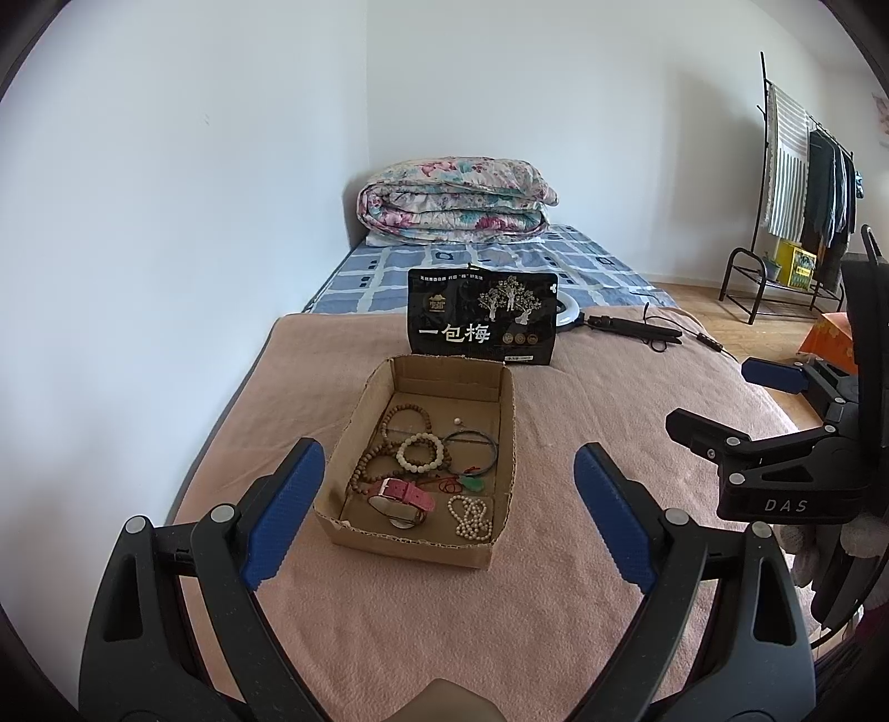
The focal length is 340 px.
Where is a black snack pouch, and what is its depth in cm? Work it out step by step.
Location: (461, 311)
Endpoints: (408, 308), (555, 319)
Size in the image = √((555 - 408)² + (319 - 308)²) = 147 px
Real size ≈ 23.3 cm
Depth = focal length × real size / size in the image = 340 × 23.3 / 147 = 53.9 cm
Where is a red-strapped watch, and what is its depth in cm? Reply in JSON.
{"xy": [399, 500], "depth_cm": 28.0}
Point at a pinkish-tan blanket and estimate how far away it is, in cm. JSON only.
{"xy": [529, 630], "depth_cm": 21.6}
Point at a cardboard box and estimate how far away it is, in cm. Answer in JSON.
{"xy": [455, 387], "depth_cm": 47.3}
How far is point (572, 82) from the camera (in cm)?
125.3
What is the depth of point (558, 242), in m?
1.32
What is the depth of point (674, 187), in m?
1.51
